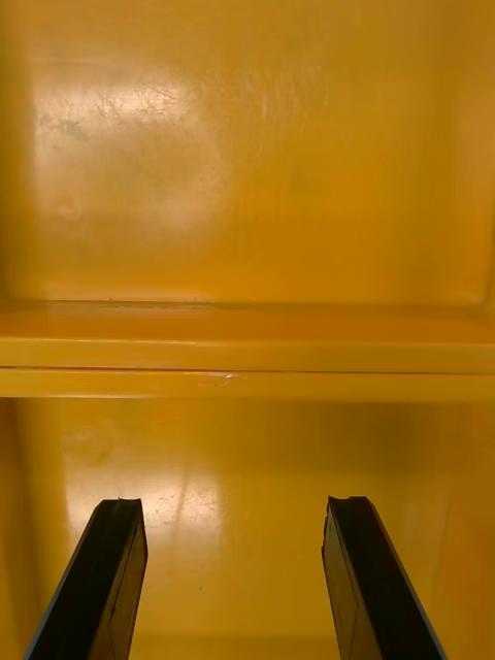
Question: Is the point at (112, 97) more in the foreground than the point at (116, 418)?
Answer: Yes.

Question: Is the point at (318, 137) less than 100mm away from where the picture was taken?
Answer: No.

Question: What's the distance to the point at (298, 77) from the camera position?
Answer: 222mm.

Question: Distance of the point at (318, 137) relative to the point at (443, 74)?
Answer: 75mm.

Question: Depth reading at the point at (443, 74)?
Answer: 221mm.

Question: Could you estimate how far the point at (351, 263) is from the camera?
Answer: 246mm.

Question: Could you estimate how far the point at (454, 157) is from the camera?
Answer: 231mm.

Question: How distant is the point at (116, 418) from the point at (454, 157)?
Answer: 264mm.

